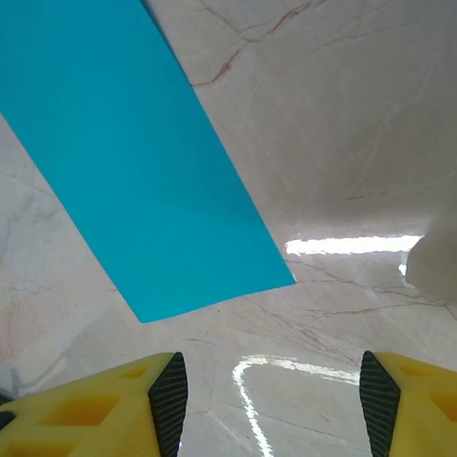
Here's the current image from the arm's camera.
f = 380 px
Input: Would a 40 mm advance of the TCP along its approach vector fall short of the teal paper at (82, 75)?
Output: Yes
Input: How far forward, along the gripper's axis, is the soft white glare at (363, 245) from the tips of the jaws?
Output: 26 mm
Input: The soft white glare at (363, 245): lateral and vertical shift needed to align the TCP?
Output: Right by 26 mm / up by 22 mm
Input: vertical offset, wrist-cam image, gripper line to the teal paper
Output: Up by 63 mm
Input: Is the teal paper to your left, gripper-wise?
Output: Yes
